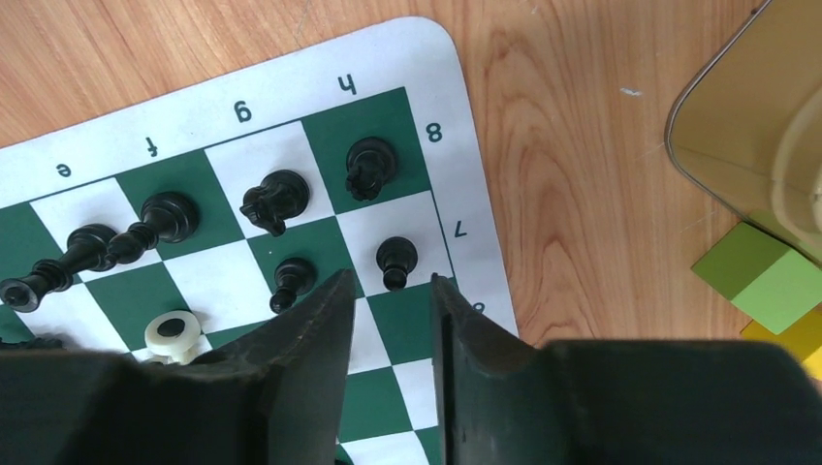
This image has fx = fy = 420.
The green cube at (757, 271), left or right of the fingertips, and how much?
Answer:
12.4 cm to the right
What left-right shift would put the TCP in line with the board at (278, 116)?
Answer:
3.8 cm to the left
